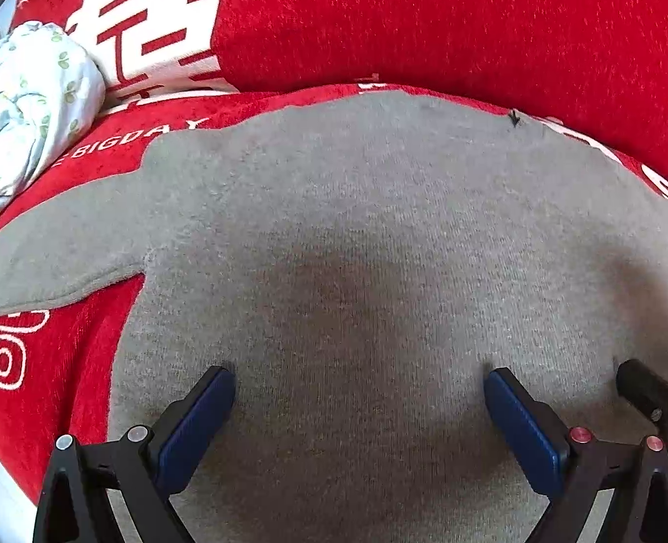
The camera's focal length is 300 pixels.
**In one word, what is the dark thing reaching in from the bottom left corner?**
gripper

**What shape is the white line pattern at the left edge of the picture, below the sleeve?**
a rounded spiral

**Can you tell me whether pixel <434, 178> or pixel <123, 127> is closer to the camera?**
Pixel <434, 178>.

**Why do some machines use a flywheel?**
A flywheel stores spinning energy and helps keep the machine's speed steady.

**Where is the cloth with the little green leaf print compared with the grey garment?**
It is above the grey garment's sleeve, at the upper left, on the red fabric.

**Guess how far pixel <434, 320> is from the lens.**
4.7 inches.

